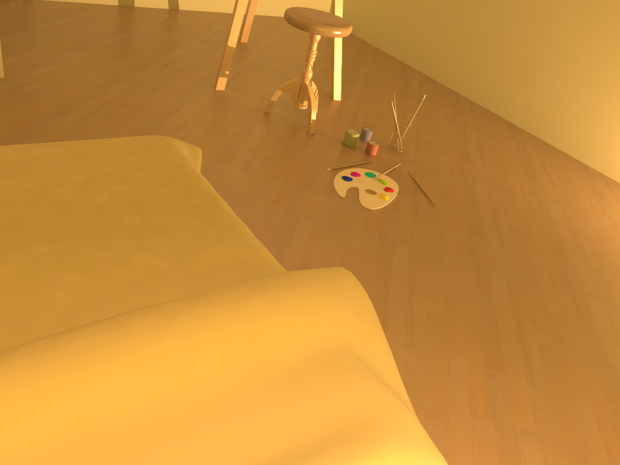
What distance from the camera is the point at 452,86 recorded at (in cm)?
412

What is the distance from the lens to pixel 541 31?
3483 mm

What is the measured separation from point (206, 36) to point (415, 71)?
5.45 ft

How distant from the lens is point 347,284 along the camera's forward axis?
1118 mm

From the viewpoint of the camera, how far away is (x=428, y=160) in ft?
9.51

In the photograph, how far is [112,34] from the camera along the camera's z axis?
3.47 metres

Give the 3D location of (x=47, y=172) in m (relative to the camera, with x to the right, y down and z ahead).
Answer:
(-0.62, -0.14, 1.27)

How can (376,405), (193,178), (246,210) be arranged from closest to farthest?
(376,405) → (193,178) → (246,210)

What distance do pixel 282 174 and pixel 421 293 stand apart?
34.4 inches

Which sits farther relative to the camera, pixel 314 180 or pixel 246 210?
pixel 314 180

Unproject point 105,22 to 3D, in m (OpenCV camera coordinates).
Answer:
(-1.39, -1.42, 3.64)

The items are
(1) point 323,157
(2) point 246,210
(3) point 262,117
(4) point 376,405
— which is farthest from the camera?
(3) point 262,117

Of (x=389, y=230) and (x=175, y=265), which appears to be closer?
(x=175, y=265)

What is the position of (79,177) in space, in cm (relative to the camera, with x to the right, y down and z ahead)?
(-55, -13, 128)

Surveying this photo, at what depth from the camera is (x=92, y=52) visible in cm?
314

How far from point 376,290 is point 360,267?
124 millimetres

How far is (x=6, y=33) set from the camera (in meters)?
3.09

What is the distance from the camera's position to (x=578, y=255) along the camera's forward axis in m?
2.40

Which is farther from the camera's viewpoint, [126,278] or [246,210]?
[246,210]

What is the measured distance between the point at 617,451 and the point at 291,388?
3.71 ft

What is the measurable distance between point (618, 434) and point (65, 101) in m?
2.58

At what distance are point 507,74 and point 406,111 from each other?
84 centimetres

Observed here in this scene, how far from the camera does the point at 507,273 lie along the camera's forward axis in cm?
214
